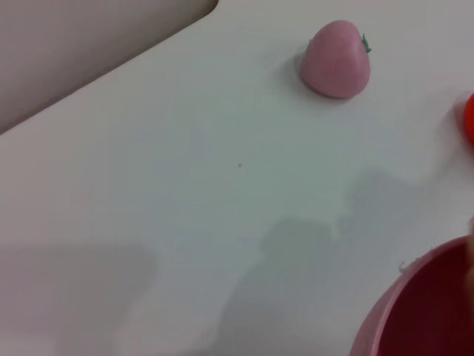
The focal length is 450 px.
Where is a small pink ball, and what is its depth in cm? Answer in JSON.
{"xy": [338, 60], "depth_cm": 38.0}
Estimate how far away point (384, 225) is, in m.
0.348
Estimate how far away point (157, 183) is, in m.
0.334
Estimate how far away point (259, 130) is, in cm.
37.6
